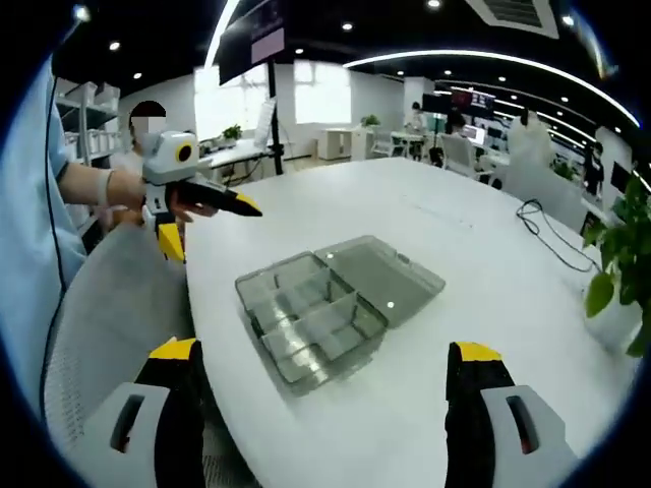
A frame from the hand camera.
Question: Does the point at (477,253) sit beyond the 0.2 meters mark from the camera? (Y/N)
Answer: Y

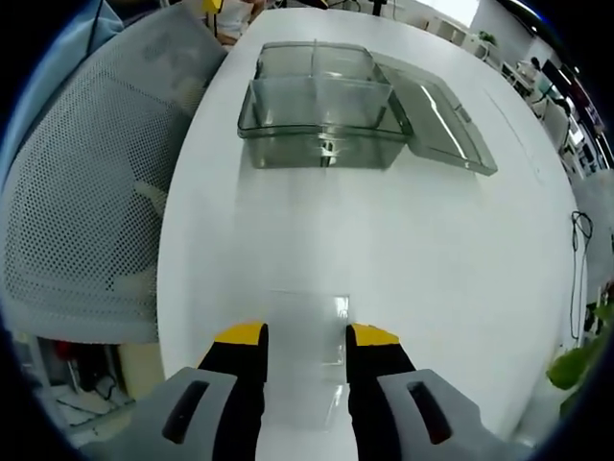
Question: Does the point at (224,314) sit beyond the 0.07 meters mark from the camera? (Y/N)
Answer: Y

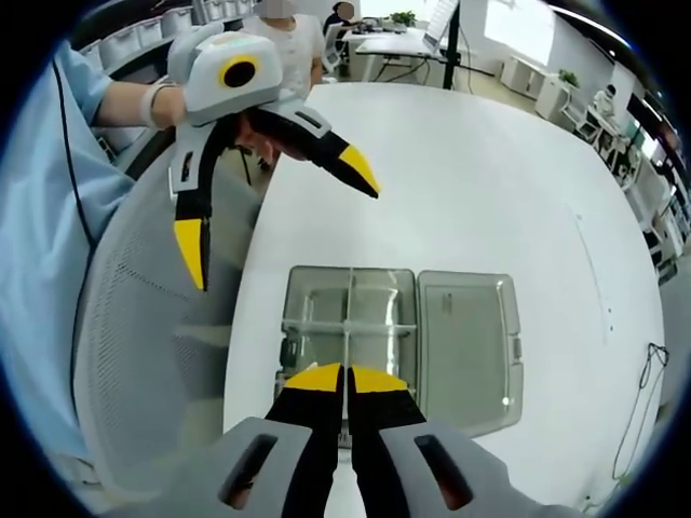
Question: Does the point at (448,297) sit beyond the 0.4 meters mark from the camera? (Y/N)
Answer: N

